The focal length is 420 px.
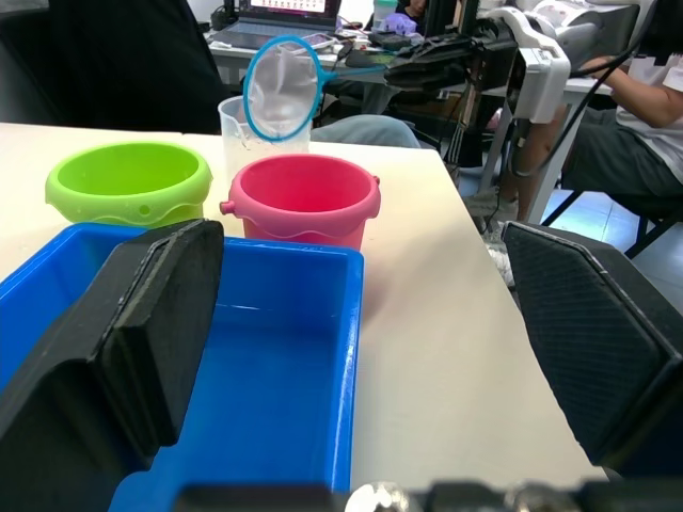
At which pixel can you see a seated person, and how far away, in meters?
(631, 129), 1.286 meters

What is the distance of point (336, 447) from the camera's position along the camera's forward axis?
0.17 meters

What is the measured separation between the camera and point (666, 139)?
1.25 m

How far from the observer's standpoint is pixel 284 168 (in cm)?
36.5

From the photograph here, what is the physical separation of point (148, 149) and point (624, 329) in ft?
1.26

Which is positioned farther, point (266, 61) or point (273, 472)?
point (266, 61)

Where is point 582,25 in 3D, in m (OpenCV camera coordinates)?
(0.196, -0.185, 0.333)

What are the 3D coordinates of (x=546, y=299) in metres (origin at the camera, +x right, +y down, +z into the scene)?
(0.040, 0.009, 0.081)

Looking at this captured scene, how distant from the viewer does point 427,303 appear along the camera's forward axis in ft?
1.20

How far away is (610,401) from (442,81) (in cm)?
32.9

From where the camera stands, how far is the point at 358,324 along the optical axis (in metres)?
0.23

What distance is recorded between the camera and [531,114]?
31.6cm

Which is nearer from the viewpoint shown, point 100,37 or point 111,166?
point 111,166

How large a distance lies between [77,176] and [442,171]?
44.7 centimetres

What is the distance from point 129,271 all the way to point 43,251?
0.780 feet

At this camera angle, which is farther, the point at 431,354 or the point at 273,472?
the point at 431,354

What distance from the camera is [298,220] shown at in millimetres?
291

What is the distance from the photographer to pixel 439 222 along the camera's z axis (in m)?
0.48
